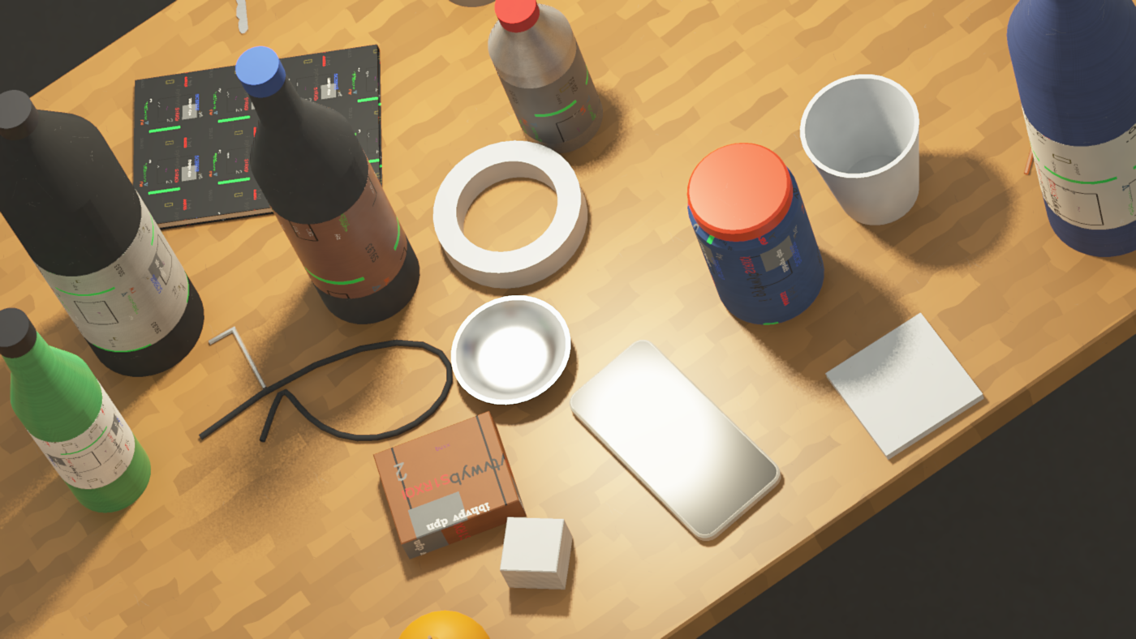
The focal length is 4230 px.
- the bottle seen at <94, 240> observed depth (meters): 2.93
- straight-line distance the point at <83, 344> to the hex key seen at <244, 352> (meters): 0.13
- the box seen at <449, 485> distance from lens (meters): 2.96
- the hex key seen at <244, 352> distance to camera (meters): 3.08
